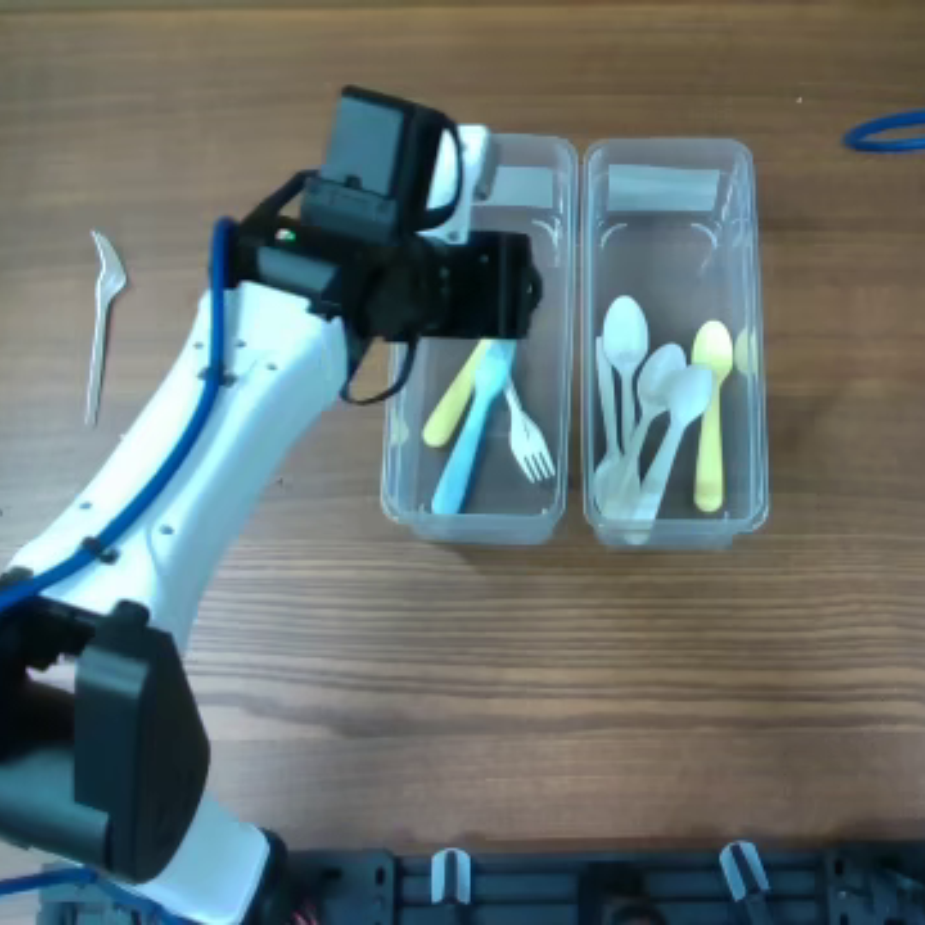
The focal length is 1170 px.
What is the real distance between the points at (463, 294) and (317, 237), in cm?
16.4
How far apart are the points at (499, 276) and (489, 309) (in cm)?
2.1
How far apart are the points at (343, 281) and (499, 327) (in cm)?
18.0
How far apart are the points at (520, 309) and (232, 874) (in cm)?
36.8
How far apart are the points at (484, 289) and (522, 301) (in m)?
0.03
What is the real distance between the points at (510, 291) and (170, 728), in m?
0.37
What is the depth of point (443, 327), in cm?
72.7
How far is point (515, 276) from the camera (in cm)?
72.8
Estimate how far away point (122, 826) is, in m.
0.44
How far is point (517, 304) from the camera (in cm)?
72.9
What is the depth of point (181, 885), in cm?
58.0
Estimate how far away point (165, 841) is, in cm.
47.2
